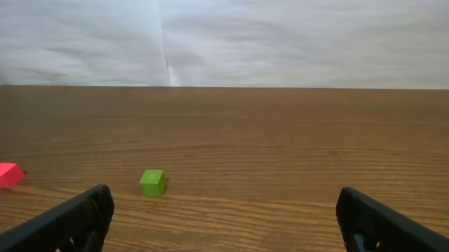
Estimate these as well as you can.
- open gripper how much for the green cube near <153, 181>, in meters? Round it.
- 0.03 meters
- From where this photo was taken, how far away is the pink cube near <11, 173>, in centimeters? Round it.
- 35 centimeters
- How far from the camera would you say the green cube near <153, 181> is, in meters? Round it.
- 0.31 meters
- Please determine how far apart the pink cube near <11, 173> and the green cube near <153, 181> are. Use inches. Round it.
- 9 inches
